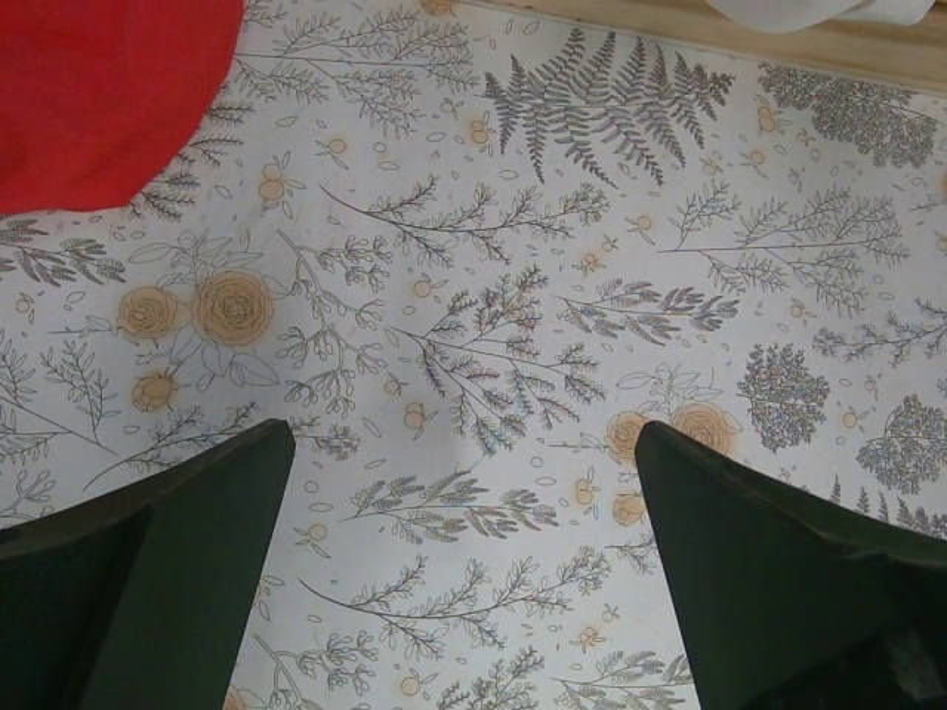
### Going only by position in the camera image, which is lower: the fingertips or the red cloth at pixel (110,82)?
the fingertips

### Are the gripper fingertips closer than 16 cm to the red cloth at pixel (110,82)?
no

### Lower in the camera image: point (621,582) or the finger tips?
point (621,582)

